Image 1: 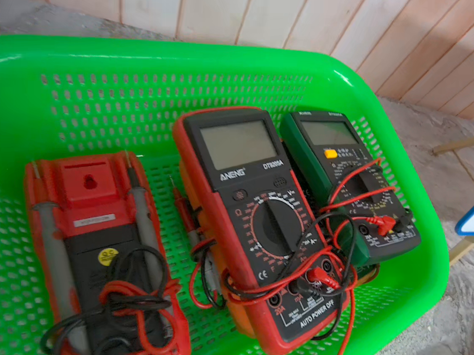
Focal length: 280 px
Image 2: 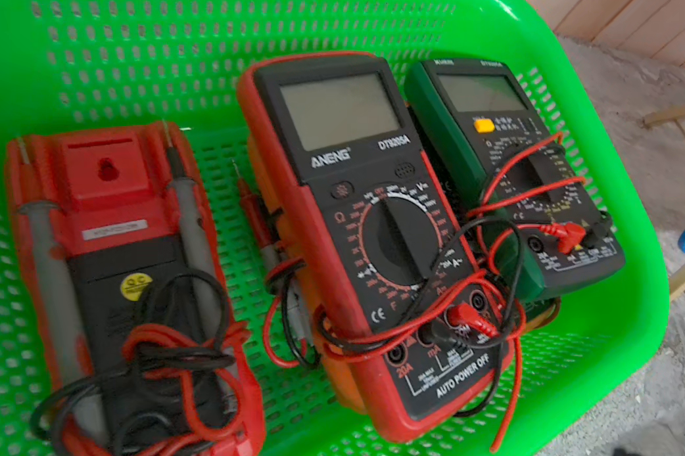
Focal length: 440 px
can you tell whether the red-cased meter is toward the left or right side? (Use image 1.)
left
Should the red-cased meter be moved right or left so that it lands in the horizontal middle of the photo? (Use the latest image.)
right
